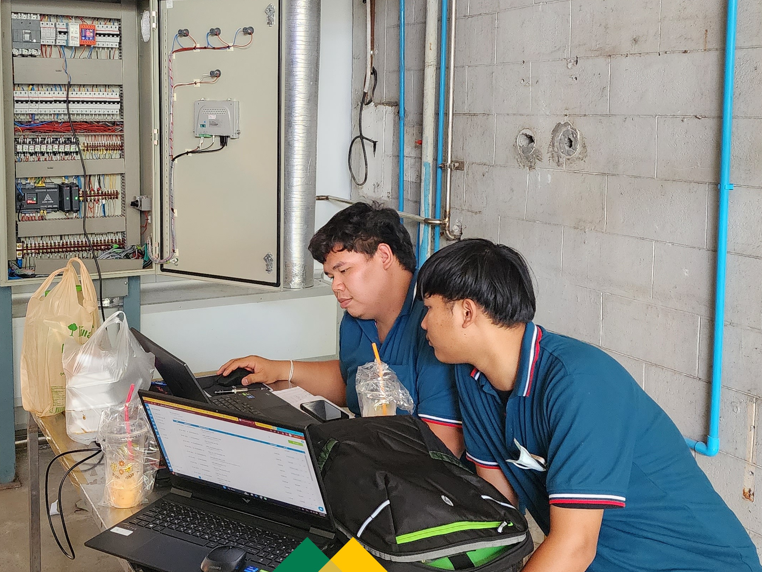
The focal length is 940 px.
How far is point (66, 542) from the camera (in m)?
2.01
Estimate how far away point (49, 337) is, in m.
2.38
